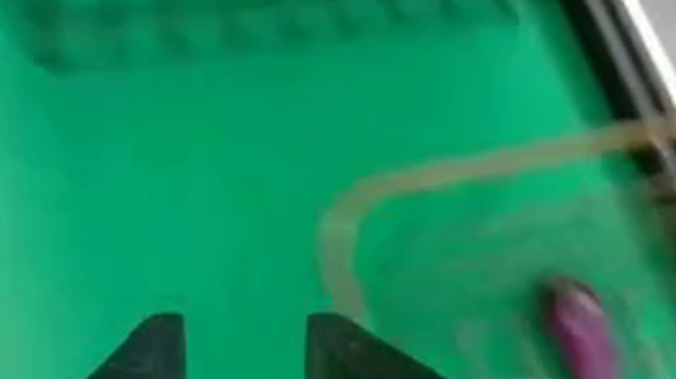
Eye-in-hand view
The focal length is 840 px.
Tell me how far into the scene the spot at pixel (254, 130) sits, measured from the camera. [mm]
Around 387 millimetres
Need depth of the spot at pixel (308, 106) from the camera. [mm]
Around 398 millimetres
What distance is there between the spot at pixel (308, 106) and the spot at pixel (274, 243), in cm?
Around 7.1 centimetres
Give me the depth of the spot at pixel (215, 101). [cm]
Around 38.9 centimetres
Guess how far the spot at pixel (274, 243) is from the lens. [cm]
Around 36.7 centimetres
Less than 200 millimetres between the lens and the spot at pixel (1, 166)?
No
